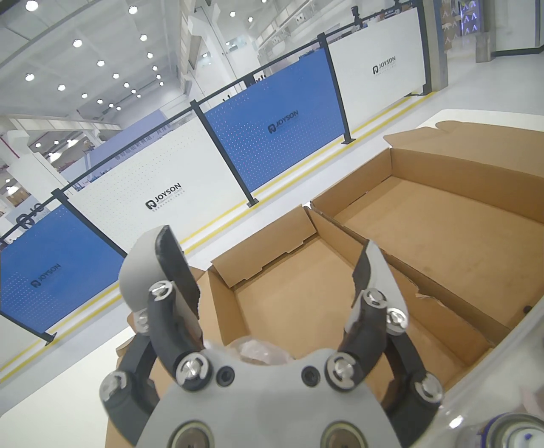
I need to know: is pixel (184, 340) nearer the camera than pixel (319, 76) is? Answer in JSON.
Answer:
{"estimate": true}
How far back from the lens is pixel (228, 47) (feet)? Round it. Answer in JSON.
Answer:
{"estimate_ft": 10}
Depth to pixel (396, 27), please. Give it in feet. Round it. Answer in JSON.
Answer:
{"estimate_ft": 7}
